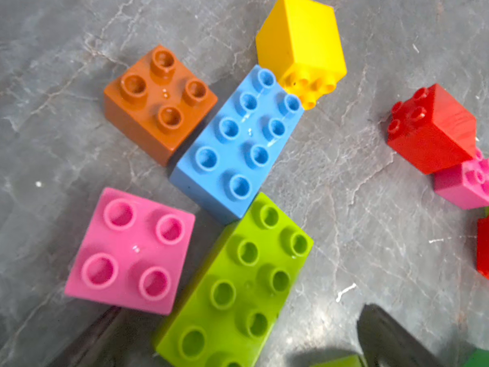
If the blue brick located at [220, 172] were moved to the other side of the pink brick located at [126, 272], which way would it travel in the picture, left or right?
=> left
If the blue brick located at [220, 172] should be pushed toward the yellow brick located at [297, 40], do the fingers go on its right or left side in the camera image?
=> left
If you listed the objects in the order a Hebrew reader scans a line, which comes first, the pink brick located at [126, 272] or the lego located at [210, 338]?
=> the lego
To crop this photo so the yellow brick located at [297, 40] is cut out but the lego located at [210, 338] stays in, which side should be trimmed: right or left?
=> right
